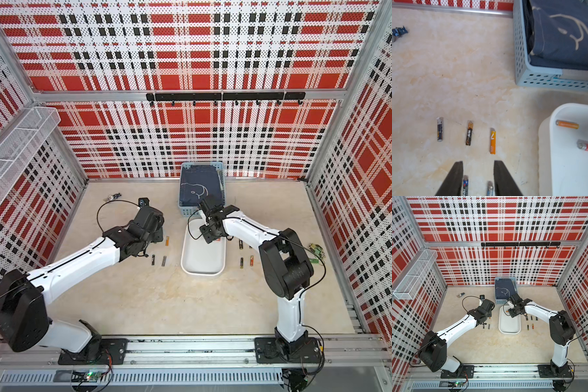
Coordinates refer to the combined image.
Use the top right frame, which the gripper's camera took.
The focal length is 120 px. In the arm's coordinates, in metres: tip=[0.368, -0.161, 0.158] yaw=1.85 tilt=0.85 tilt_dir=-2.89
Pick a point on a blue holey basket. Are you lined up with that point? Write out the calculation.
Blue holey basket: at (561, 81)
Going straight down, the gripper lands at: (474, 158)
Offset right in the image ≈ 0.185 m
Offset up in the image ≈ 0.141 m
Image right, in the arm's axes = (cos(yaw), sin(yaw)) = (cos(1.85), sin(1.85)) = (-0.276, 0.961)
Image up, in the arm's axes = (-sin(yaw), cos(yaw)) = (-0.961, -0.276)
Move = offset right × image right + offset up × image up = 0.185 × (-0.276, 0.961) + 0.141 × (-0.961, -0.276) = (-0.187, 0.139) m
Target = tip + move = (0.368, -0.161) + (-0.187, 0.139) = (0.181, -0.022) m
Distance to move = √((-0.187)² + 0.139²) = 0.233 m
Lined up (within 0.02 m)? 0.233 ≥ 0.02, so no
